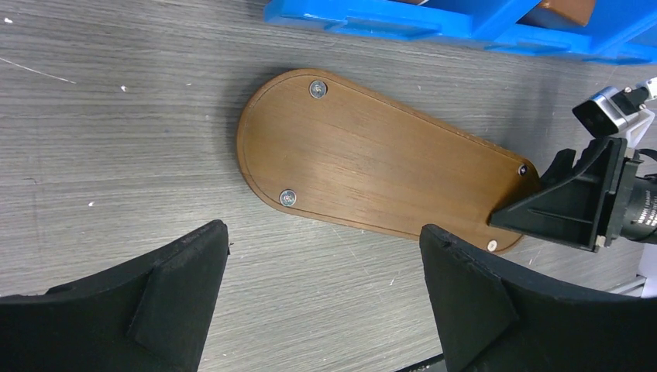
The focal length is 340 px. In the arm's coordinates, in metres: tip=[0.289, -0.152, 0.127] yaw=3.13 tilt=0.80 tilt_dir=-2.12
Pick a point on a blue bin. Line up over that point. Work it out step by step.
Blue bin: at (475, 23)
Where the gripper would land: (264, 191)
Offset right in the image ≈ 0.140 m
Offset up in the image ≈ 0.112 m
Image right, in the arm's axes = (cos(yaw), sin(yaw)) = (cos(3.13), sin(3.13)) = (-1.000, 0.012)
Image up, in the arm's axes = (-sin(yaw), cos(yaw)) = (-0.012, -1.000)
Move = offset right × image right + offset up × image up = 0.140 × (-1.000, 0.012) + 0.112 × (-0.012, -1.000) = (-0.141, -0.110) m
Target = tip + move = (0.289, -0.152) + (-0.141, -0.110) = (0.148, -0.262) m
Distance to move = √((-0.141)² + (-0.110)²) = 0.179 m
Already lined up (within 0.02 m)? 0.179 ≥ 0.02, so no
